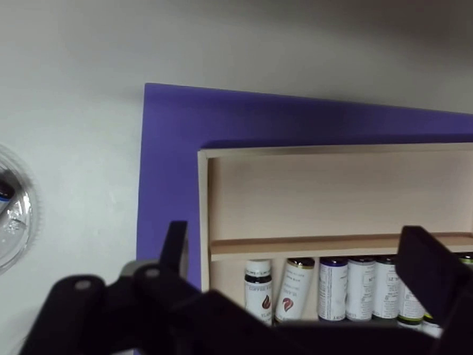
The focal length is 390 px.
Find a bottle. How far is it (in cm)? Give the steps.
Location: (258, 267)
Opposite edges: (245, 292), (271, 292)
Apparent size = 271 - 245 = 26 px
True size ≈ 2.3 cm
Distance = focal length · true size / apparent size = 390 · 2.3 / 26 = 34.5 cm
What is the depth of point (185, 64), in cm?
31.9
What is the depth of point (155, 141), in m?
0.329
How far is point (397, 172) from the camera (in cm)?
34.5
